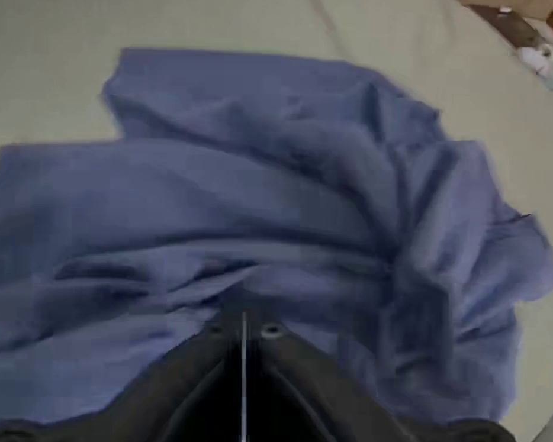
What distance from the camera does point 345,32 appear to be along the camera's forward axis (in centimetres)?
38.2

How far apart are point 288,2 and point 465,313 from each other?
422 mm

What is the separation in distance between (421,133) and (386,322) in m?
0.194

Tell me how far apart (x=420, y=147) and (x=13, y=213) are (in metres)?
0.358

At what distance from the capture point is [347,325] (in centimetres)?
22.4

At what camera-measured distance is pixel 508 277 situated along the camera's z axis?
246mm

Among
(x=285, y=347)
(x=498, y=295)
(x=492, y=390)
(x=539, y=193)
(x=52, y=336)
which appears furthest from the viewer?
(x=539, y=193)

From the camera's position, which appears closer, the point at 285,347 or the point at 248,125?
the point at 285,347

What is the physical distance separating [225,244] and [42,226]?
0.141 m

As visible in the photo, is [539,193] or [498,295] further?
[539,193]

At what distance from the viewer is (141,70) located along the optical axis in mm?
293

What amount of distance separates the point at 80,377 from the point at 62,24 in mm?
388

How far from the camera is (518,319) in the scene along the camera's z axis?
0.261 metres

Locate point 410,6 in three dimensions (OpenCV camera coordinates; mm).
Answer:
(236, -348, 461)

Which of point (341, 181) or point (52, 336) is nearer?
point (52, 336)

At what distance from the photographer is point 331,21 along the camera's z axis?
1.275ft

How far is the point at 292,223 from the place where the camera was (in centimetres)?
24.6

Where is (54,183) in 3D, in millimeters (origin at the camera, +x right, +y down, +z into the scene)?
(-176, -25, 229)

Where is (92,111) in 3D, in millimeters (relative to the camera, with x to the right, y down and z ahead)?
(-168, -97, 265)

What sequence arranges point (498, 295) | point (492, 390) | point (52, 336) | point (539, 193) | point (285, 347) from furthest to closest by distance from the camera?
point (539, 193) → point (498, 295) → point (492, 390) → point (52, 336) → point (285, 347)

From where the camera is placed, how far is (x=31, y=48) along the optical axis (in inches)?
11.11

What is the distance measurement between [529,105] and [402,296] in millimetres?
427

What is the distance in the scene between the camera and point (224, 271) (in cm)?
22.4
